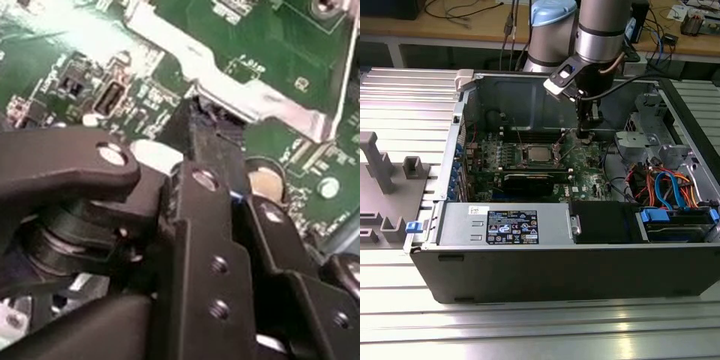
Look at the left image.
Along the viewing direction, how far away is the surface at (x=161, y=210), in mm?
117
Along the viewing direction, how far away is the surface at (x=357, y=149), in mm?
227
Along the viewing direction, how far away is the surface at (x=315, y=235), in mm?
246
